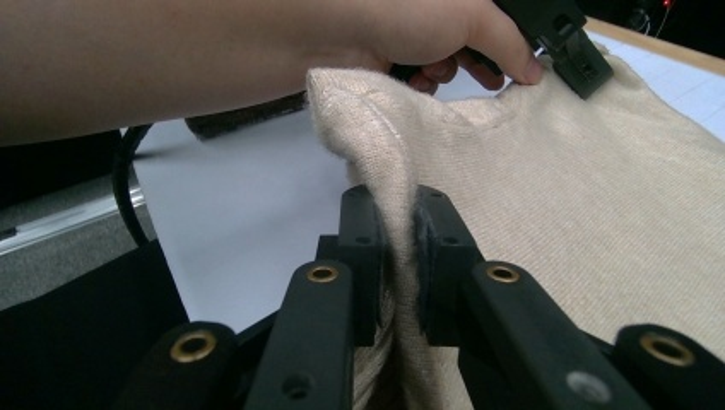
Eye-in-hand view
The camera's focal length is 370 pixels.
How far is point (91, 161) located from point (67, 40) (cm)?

The estimated distance from point (67, 40) to point (91, 161) is 135.8 cm.

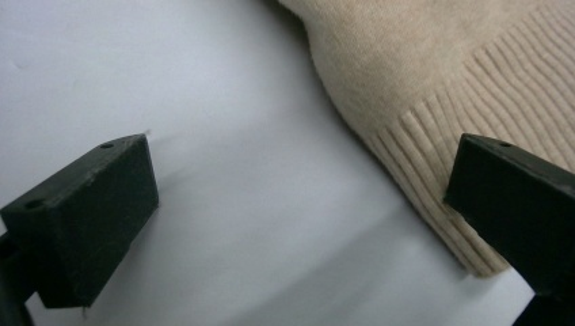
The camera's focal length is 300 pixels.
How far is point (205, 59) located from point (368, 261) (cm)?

The estimated distance from point (368, 261) to point (205, 59) is 10.0 cm.

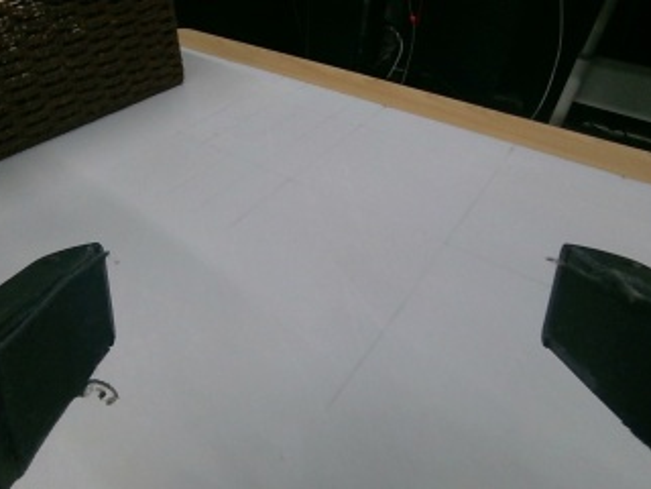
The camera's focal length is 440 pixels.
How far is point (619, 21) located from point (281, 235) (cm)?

The estimated distance from point (281, 235) to point (619, 21) is 152.6 cm.

